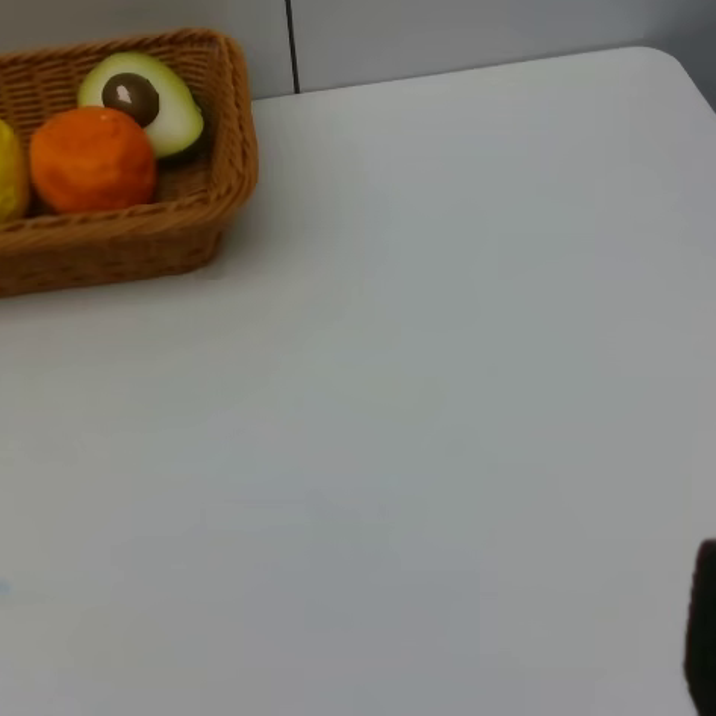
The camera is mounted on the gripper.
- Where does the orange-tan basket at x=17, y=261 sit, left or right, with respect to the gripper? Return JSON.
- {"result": "left"}
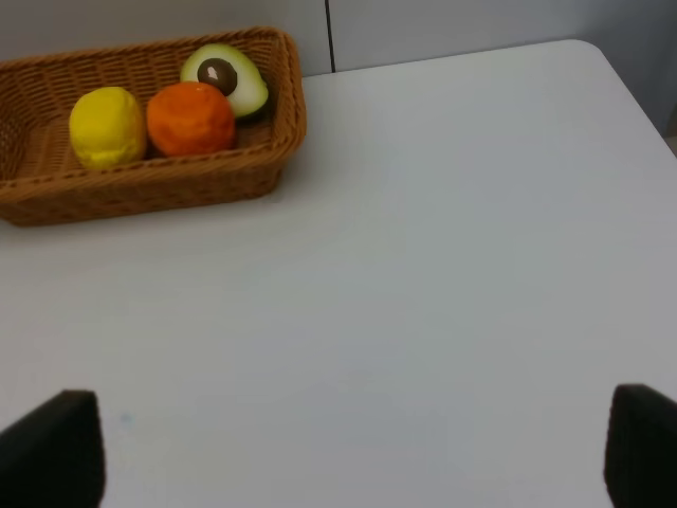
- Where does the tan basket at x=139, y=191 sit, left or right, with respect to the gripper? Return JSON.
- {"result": "left"}
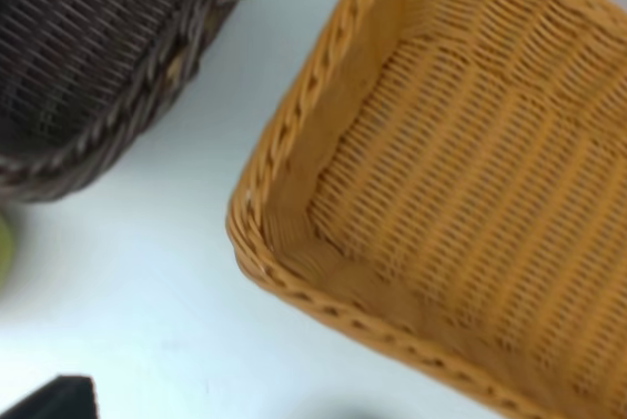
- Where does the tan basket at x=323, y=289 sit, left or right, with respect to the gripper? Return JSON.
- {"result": "left"}
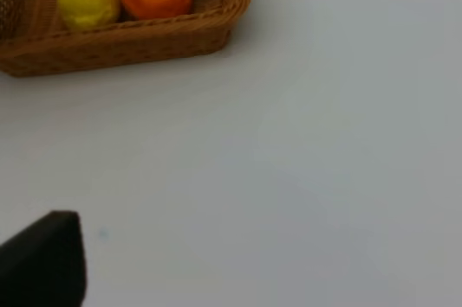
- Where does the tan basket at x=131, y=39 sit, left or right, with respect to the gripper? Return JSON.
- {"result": "left"}
